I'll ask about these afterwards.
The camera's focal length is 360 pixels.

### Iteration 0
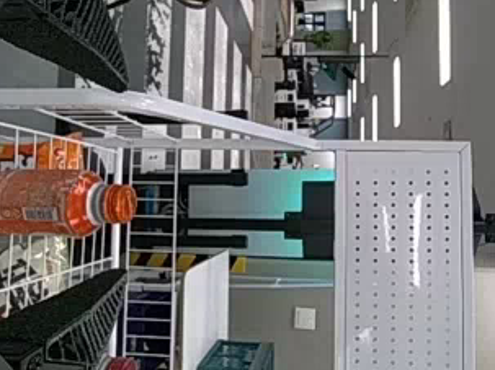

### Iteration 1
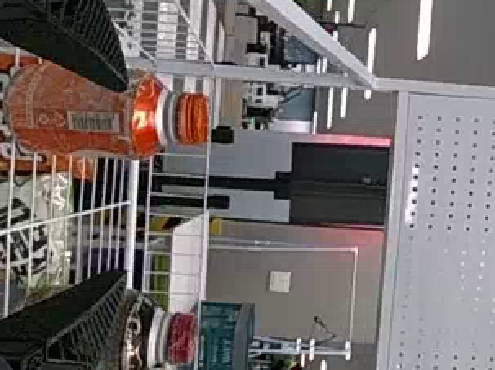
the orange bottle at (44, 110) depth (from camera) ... 237 millimetres
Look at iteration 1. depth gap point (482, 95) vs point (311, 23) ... 147 millimetres
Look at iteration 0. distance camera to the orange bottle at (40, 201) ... 327 millimetres
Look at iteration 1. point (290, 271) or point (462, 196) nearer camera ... point (462, 196)
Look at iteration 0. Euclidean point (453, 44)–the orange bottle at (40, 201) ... 4428 millimetres
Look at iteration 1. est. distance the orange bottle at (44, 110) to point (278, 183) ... 1149 millimetres
